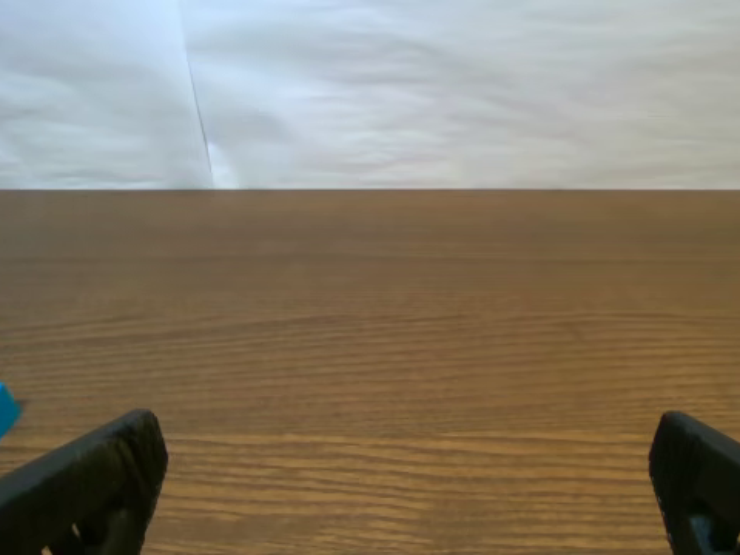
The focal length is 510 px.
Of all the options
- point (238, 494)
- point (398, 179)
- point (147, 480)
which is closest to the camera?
point (147, 480)

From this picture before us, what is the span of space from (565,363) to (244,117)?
1.477 feet

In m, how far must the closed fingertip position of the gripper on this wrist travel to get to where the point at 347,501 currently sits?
0.198

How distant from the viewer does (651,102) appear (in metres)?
0.559

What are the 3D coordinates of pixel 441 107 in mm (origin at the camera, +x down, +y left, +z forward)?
(-196, -83, 579)

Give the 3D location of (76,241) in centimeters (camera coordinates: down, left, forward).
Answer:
(-3.8, 30.4, 54.6)

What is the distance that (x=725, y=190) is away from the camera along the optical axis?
0.613 meters

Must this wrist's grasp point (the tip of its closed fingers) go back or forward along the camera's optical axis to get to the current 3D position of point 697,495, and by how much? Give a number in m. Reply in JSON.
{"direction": "back", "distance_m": 0.022}

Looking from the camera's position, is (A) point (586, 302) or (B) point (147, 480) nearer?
(B) point (147, 480)

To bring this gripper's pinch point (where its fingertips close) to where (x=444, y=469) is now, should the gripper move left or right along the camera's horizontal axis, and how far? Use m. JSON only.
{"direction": "right", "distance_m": 0.036}

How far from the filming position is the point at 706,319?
15.45 inches

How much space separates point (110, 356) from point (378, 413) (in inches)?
8.26

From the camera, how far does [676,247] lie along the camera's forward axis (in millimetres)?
495

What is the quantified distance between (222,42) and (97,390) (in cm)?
38.6

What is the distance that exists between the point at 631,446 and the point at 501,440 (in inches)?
3.07

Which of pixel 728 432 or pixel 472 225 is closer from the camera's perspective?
pixel 728 432

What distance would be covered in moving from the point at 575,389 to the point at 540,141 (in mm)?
359

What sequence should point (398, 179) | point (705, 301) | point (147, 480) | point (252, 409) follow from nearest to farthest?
point (147, 480) → point (252, 409) → point (705, 301) → point (398, 179)

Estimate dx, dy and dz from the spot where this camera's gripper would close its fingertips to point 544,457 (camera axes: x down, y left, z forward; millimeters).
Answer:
(75, -96, 191)

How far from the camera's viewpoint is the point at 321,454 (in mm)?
302

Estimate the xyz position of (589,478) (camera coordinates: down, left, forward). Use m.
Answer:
(0.114, -0.125, 0.276)

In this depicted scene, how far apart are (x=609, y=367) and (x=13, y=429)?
39.8cm

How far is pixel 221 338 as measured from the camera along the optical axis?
400 mm

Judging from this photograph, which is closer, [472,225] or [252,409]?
[252,409]

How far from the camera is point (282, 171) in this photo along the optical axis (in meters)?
0.636

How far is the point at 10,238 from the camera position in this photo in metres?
0.557

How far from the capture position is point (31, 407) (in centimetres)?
34.7
